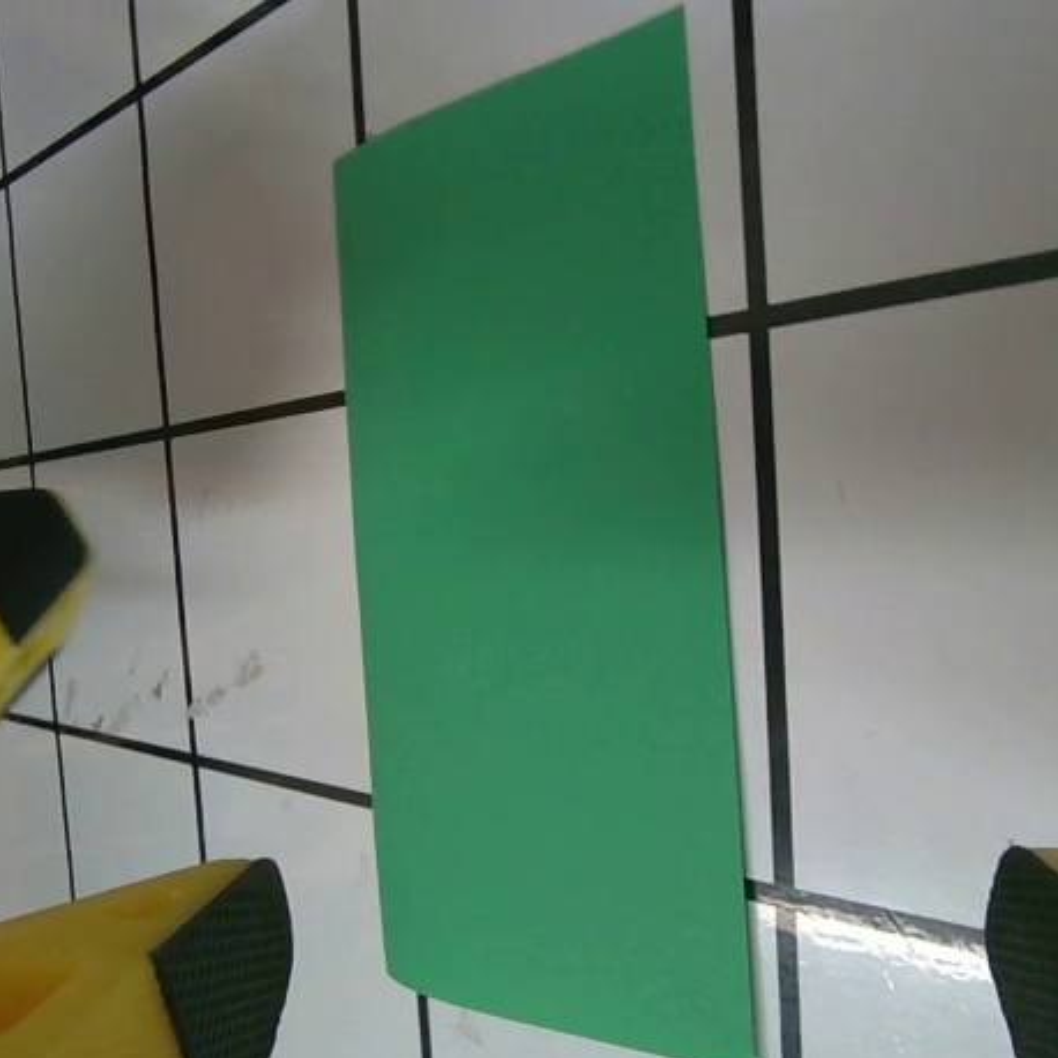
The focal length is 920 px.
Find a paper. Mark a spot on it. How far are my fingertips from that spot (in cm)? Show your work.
Where the fingertips would meet: pixel (638, 901), depth ≈ 9.3 cm
Paper: pixel (539, 555), depth ≈ 18.7 cm
Forward = object depth - fingertip depth = 18.7 - 9.3 = 9.4 cm
Right of the fingertips ≈ -1.8 cm
Down from the fingertips ≈ -3.6 cm
Straight-line distance = √(forward² + right² + down²) = √(9.4² + (-1.8)² + (-3.6)²) = 10.2 cm
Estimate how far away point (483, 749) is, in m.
0.202
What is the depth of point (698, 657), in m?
0.166
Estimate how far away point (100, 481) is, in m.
0.301
